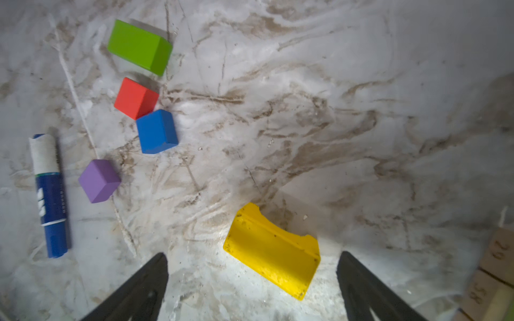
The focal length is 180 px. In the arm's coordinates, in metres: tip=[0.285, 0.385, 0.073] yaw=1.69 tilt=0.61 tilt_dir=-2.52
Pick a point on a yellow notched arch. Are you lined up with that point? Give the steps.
Yellow notched arch: pixel (271, 251)
Going straight down, the gripper lands at: (261, 246)
Error right in the image ≈ 0.006 m
Error up in the image ≈ -0.002 m
Image right, in the arm's axes = (cos(yaw), sin(yaw)) = (cos(1.69), sin(1.69)) = (-0.119, 0.993)
Image up, in the arm's axes = (-sin(yaw), cos(yaw)) = (-0.993, -0.119)
Move = error right × image right + error up × image up = 0.006 × (-0.119, 0.993) + (-0.002) × (-0.993, -0.119) = (0.001, 0.006) m
Target = tip + move = (0.285, 0.385) + (0.001, 0.006) = (0.286, 0.391) m
Length of the move = √(0.001² + 0.006²) = 0.006 m
Lined up (within 0.02 m)? 0.006 < 0.02, so yes
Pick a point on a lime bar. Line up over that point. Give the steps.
Lime bar: pixel (139, 47)
Going straight down, the gripper lands at: (261, 246)
Error right in the image ≈ -0.117 m
Error up in the image ≈ 0.151 m
Image right, in the arm's axes = (cos(yaw), sin(yaw)) = (cos(1.69), sin(1.69)) = (-0.119, 0.993)
Image up, in the arm's axes = (-sin(yaw), cos(yaw)) = (-0.993, -0.119)
Move = error right × image right + error up × image up = -0.117 × (-0.119, 0.993) + 0.151 × (-0.993, -0.119) = (-0.136, -0.134) m
Target = tip + move = (0.285, 0.385) + (-0.136, -0.134) = (0.149, 0.251) m
Length of the move = √((-0.136)² + (-0.134)²) = 0.191 m
Lined up to begin with (within 0.02 m)? 0.191 ≥ 0.02, so no
